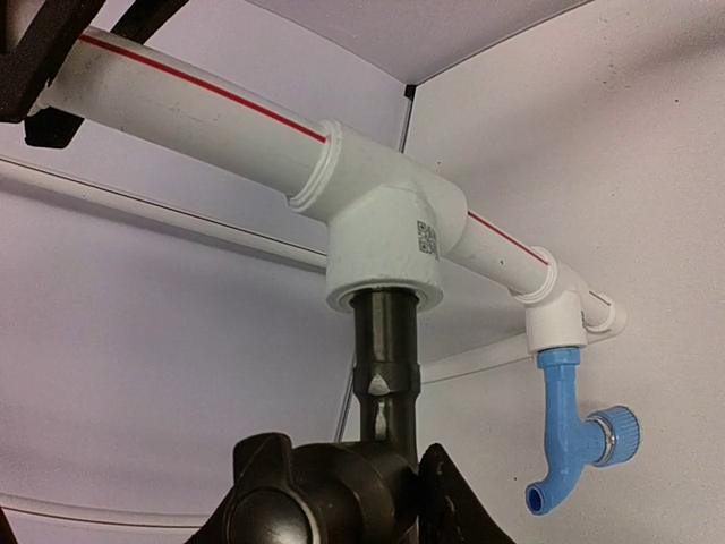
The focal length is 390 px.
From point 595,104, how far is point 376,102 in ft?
1.492

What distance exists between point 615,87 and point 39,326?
834 mm

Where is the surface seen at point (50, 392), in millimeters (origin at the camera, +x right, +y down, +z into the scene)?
(-463, 194, 442)

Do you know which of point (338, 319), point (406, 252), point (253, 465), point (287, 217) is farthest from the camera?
point (338, 319)

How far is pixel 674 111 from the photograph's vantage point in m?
0.277

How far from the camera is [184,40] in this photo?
0.537 m

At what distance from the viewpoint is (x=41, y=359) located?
43.7 cm

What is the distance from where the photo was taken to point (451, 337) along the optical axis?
0.487 m

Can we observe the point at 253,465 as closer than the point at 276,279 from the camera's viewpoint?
Yes

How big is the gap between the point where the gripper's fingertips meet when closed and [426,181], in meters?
0.089

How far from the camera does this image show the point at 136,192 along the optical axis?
1.666 feet

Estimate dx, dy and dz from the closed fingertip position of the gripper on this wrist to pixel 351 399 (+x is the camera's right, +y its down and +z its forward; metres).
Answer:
(-0.002, 0.183, 0.557)

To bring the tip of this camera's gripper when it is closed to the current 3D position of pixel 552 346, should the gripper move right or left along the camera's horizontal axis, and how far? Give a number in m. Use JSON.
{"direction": "right", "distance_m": 0.110}

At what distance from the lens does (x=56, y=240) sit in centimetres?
45.4

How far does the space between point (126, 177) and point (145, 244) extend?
10.6 cm

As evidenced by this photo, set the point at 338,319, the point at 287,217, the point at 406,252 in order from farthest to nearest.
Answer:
1. the point at 338,319
2. the point at 287,217
3. the point at 406,252

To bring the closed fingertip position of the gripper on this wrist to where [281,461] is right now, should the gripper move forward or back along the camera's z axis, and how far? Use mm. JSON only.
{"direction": "back", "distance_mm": 25}

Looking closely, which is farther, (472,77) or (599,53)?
(472,77)

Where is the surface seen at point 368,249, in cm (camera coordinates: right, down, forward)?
(0.4, -0.4, 10.8)

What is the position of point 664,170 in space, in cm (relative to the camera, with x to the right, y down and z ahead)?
(30.5, -9.3, 28.4)

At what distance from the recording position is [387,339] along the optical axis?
105mm

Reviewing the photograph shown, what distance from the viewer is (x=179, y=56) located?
1.759 feet

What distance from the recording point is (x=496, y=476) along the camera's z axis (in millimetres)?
363

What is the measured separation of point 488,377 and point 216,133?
16.19 inches

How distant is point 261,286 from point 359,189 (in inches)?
20.80

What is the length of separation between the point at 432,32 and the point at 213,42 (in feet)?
1.262

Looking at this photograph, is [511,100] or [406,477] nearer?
[406,477]
